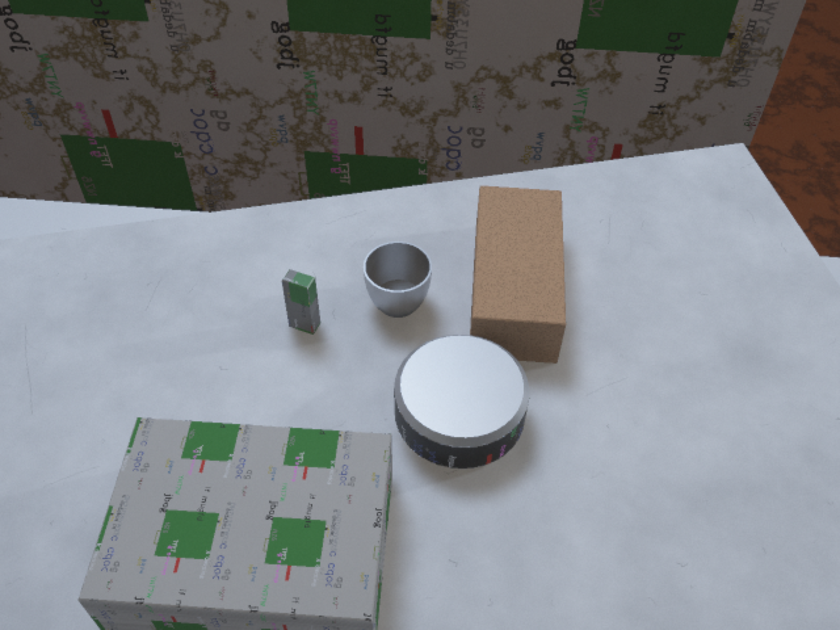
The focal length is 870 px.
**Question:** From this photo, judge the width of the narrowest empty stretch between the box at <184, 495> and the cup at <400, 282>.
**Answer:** 0.118 metres

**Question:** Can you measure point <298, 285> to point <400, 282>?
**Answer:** 0.090 metres

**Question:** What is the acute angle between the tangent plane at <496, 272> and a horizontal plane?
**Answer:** 0°

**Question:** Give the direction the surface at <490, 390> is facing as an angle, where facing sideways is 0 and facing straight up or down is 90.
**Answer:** 90°

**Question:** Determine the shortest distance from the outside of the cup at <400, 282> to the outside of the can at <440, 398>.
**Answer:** 0.039 metres

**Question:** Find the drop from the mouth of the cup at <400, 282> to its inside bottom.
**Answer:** 0.033 metres

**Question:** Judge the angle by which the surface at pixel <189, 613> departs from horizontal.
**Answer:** 89°

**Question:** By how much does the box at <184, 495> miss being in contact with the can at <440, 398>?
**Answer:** 0.020 metres

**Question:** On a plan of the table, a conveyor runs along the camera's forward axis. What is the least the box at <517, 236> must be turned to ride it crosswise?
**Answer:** 85°

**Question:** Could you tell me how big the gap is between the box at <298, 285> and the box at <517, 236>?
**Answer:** 0.106 metres

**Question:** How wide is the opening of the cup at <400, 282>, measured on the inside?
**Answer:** 0.045 metres

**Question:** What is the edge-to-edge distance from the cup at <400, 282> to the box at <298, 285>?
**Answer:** 0.034 metres

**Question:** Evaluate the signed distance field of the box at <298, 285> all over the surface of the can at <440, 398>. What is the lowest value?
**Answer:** 0.077 metres

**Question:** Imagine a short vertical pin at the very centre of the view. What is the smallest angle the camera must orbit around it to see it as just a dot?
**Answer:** 39°

